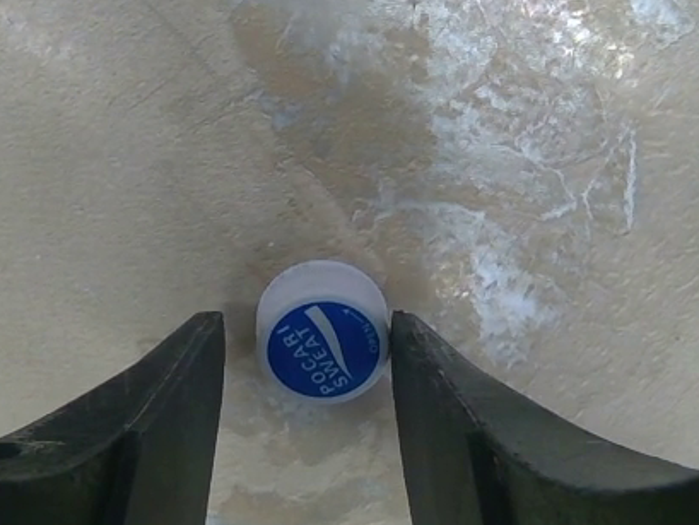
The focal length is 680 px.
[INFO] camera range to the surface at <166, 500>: 94mm.
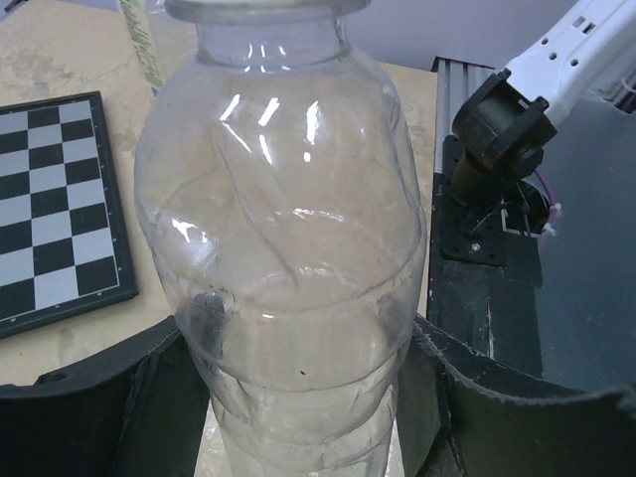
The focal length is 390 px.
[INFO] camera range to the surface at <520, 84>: 348mm.
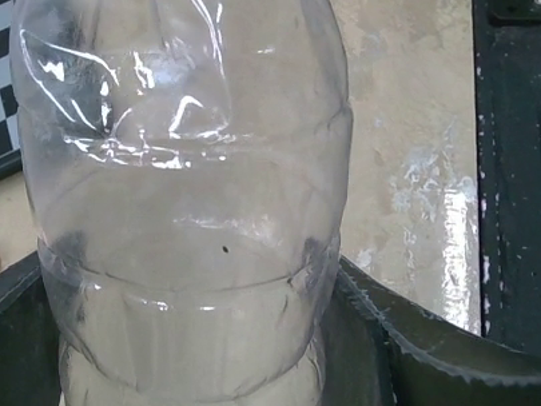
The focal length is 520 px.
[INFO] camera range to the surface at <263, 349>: 93mm.
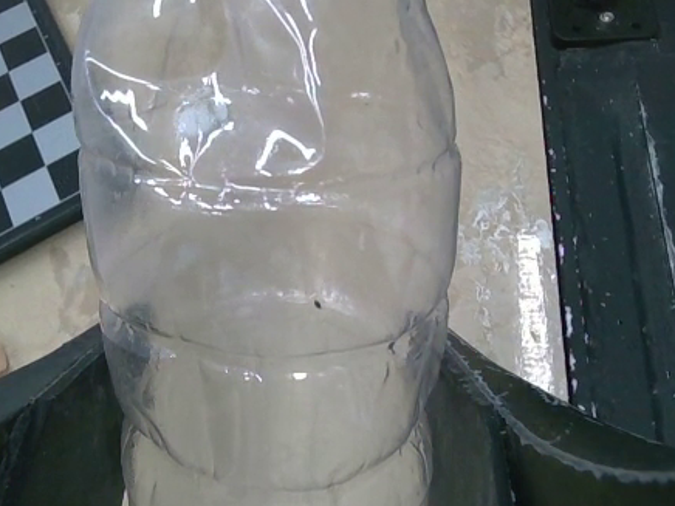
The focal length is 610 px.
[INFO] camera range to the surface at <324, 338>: 84mm.
